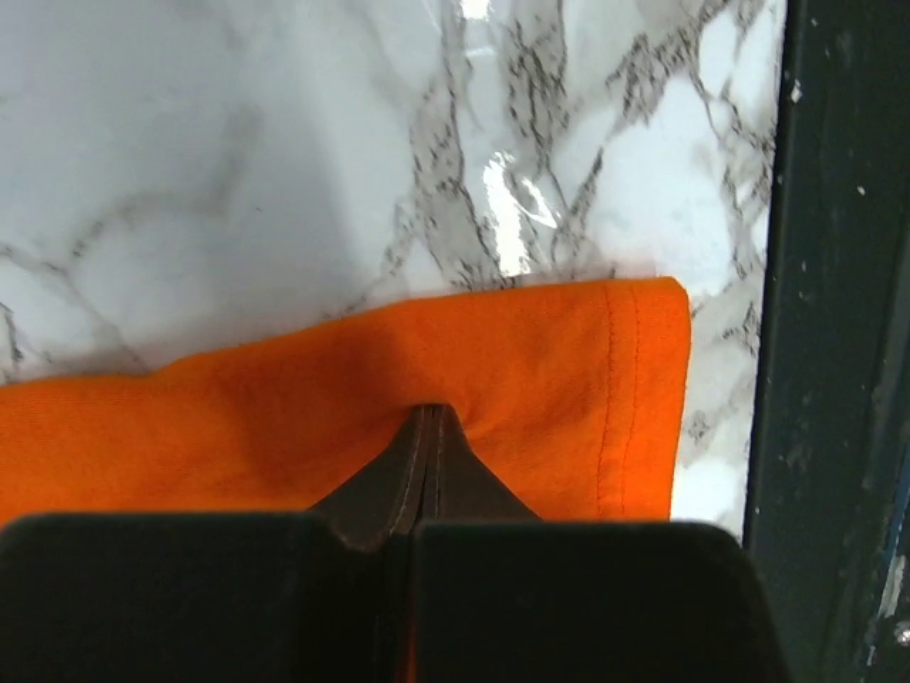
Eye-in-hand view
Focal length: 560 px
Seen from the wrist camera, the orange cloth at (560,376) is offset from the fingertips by 3 centimetres to the right.
